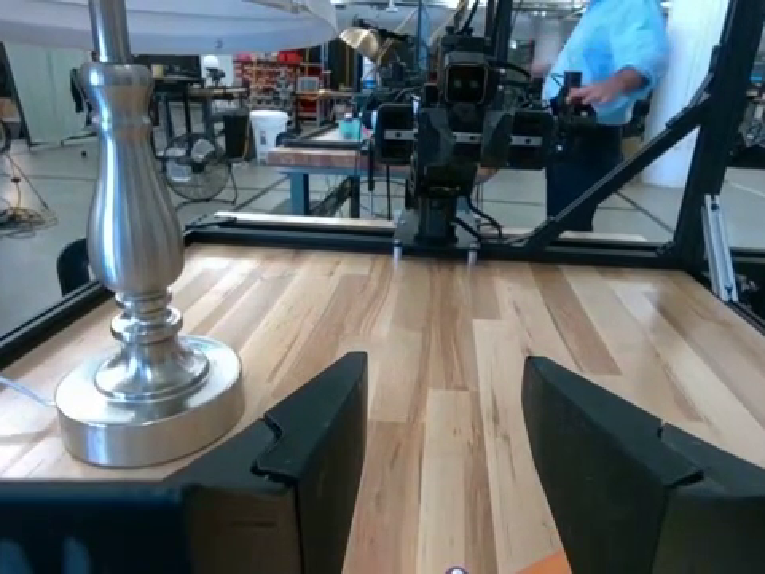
the lamp at column 152, row 401 approach depth from the fingertips (cm)	21.3
the lamp at column 152, row 401 sideways correction (cm; use signs: + is right)	-19.0
fingers-to-lamp at column 152, row 401 vertical offset, tool frame (cm; positive means down)	13.9
